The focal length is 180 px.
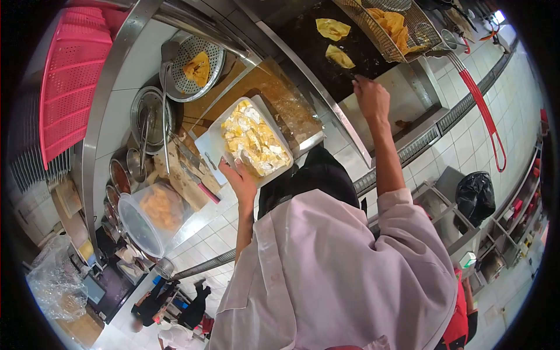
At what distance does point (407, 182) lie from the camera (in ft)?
4.354

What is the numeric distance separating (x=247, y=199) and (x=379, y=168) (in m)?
0.361

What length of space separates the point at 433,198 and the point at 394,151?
1398mm

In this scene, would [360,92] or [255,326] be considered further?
[360,92]

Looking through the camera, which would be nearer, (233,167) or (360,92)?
(360,92)

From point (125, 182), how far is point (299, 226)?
3.057ft

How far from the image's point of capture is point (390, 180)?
0.361 m

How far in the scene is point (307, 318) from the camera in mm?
153

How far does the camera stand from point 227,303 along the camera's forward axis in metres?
0.237

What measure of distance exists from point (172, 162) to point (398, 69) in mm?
945

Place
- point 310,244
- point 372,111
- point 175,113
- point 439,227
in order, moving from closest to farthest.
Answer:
point 310,244 → point 372,111 → point 175,113 → point 439,227

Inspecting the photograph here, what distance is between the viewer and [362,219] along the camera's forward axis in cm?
35.6

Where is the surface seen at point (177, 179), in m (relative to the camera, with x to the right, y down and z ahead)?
(-0.428, 0.019, 0.656)

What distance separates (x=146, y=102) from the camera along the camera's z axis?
528 millimetres

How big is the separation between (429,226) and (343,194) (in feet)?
0.900

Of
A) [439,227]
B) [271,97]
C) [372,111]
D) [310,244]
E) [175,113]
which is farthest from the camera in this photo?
[439,227]

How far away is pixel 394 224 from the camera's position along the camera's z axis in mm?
278

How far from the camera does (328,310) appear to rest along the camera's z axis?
152 mm

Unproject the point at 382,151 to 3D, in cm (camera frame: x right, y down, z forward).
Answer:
(23.9, -5.5, 36.9)

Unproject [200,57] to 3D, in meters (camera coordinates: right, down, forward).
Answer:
(-0.244, -0.360, 0.425)

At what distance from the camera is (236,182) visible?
1.665 ft

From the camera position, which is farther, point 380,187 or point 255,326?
point 380,187

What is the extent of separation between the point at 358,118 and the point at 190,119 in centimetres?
59.2
